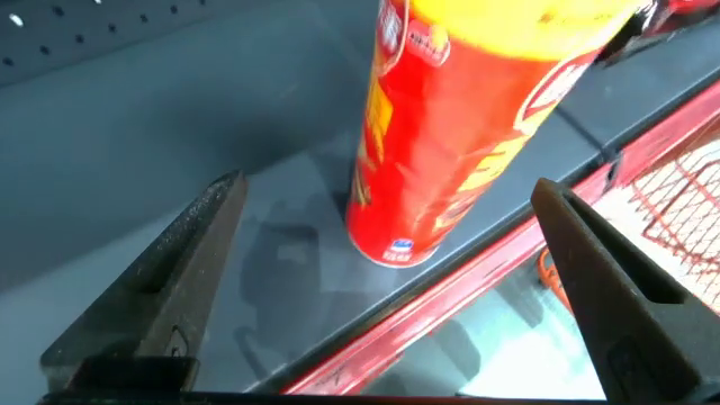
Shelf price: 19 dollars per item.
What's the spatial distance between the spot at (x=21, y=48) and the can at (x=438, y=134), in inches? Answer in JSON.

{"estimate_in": 12.2}

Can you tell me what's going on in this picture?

A gripper with two dark jaws is reaching toward a red and yellow cylindrical container standing on a grey shelf with a red front edge.

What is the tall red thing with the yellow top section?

It is a cylindrical container, like a can of packaged snacks.

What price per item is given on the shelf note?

The price given is 19 dollars per item.

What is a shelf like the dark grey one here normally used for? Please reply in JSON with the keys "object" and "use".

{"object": "shelf", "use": "holding and displaying items"}

